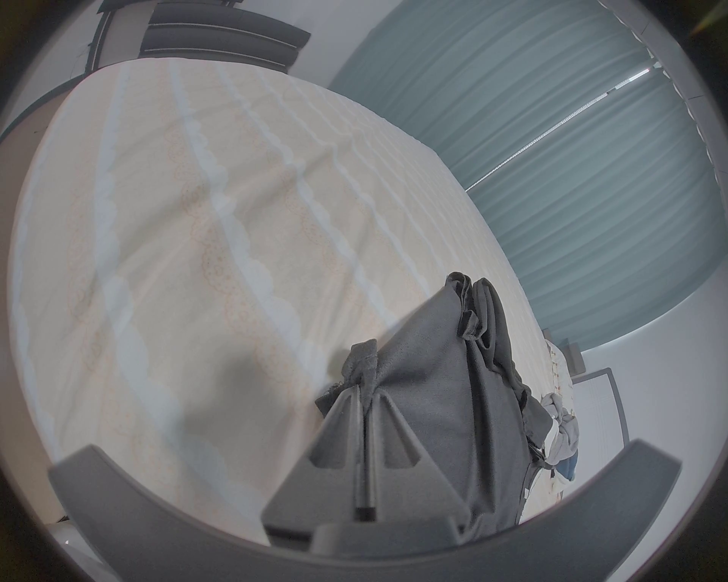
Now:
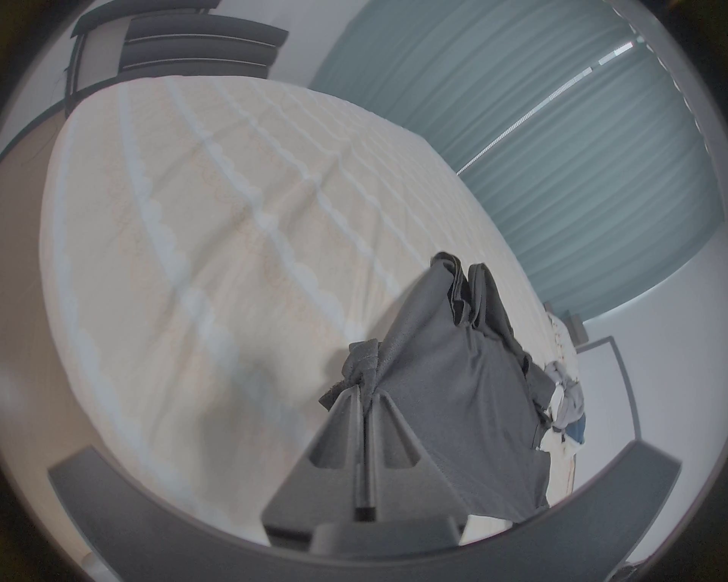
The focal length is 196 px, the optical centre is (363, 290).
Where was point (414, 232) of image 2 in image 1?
[412, 240]
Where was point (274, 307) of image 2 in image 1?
[205, 312]
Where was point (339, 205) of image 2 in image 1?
[323, 198]
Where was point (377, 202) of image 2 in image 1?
[372, 201]
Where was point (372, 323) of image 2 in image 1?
[340, 346]
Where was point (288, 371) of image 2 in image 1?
[209, 399]
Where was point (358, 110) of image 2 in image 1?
[369, 113]
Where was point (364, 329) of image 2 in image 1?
[327, 353]
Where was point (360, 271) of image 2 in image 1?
[334, 277]
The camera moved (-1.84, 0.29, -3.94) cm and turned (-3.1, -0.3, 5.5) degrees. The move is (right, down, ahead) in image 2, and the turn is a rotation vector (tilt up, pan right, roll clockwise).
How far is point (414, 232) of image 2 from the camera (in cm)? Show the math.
In image 1: (412, 240)
Lens distortion: small
Without the rotation = (412, 240) rotated by (3.1, 0.3, -5.5) degrees = (408, 224)
Parallax in y = 224 − 232 = -8 px, too small to triangulate
Depth by eye ≈ 27.8 cm
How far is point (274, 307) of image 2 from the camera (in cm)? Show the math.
In image 1: (205, 312)
Lens distortion: too large to triangulate
Depth by eye ≈ 12.1 cm
